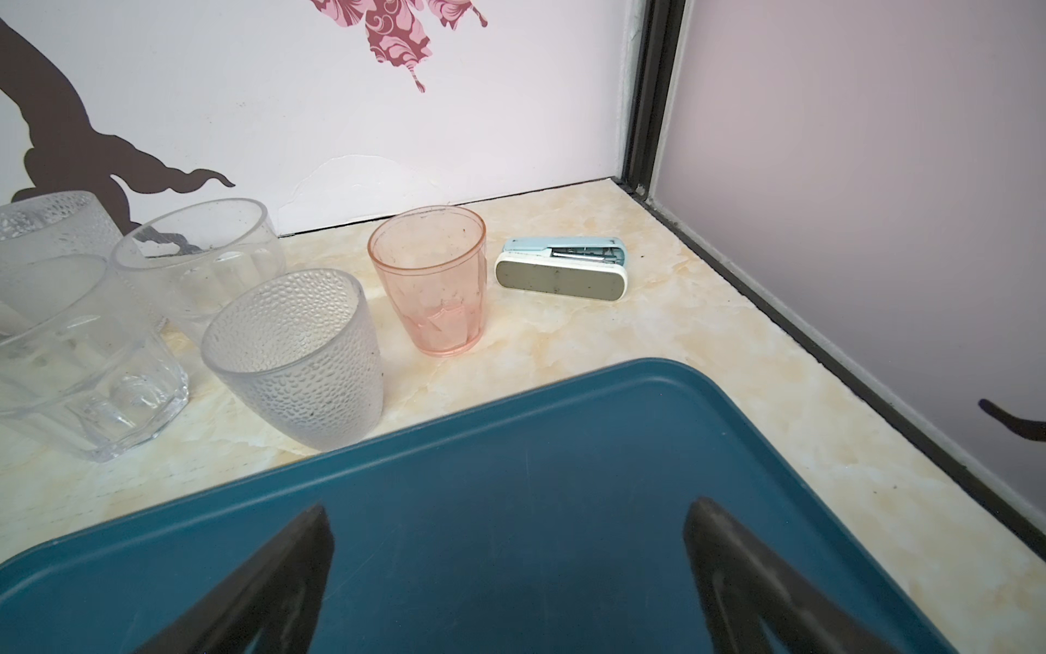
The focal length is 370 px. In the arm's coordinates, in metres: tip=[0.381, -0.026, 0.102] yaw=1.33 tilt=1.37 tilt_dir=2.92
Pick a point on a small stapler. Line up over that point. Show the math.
Small stapler: pixel (560, 266)
Spot straight below the gripper: (528, 635)
Gap right in the image ≈ 0.033 m
Gap up in the image ≈ 0.211 m
Image right, in the arm's axes = (cos(yaw), sin(yaw)) = (cos(1.33), sin(1.33)) = (0.238, 0.971)
Image up, in the arm's axes = (-sin(yaw), cos(yaw)) = (-0.971, 0.238)
Move = gap right × image right + gap up × image up = 0.033 × (0.238, 0.971) + 0.211 × (-0.971, 0.238) = (-0.197, 0.082) m
New position = tip + move = (0.381, -0.026) + (-0.197, 0.082) = (0.184, 0.056) m
Distance to move = √((-0.197)² + 0.082²) = 0.213 m
Lined up already (within 0.02 m)? 0.213 ≥ 0.02, so no
